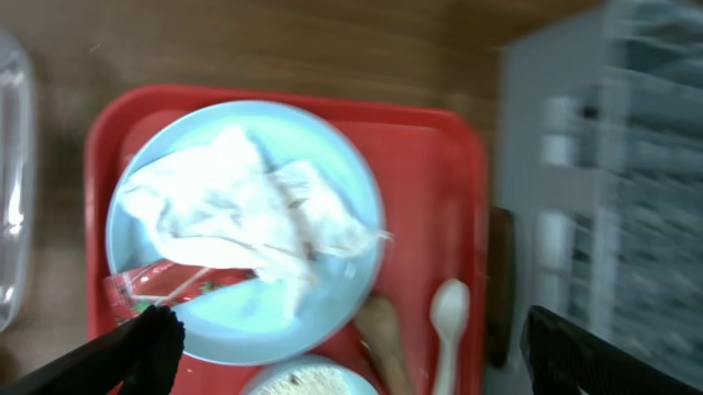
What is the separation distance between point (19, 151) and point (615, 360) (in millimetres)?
301

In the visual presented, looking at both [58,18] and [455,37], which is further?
[455,37]

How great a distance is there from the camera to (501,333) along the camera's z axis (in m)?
0.326

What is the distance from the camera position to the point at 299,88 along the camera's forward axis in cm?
28.0

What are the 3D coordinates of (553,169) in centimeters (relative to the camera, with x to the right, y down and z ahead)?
(16.1, -2.3, 28.3)

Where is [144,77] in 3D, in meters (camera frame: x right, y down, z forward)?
(-0.143, -0.084, 0.244)

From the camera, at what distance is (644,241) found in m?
0.383

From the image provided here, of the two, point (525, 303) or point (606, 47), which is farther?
point (525, 303)

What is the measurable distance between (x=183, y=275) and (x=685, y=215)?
1.688 ft

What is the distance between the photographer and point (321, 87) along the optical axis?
0.285 m

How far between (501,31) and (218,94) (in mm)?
272

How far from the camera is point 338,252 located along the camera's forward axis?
284 millimetres

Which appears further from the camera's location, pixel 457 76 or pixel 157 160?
pixel 457 76

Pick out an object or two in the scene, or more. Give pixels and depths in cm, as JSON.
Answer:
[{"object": "paper", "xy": [243, 214], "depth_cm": 26.2}]

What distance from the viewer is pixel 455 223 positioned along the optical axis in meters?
0.325

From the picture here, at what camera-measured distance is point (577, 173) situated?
0.264 m

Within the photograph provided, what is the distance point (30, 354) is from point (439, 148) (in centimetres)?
33.3

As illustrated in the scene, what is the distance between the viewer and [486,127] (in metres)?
0.338
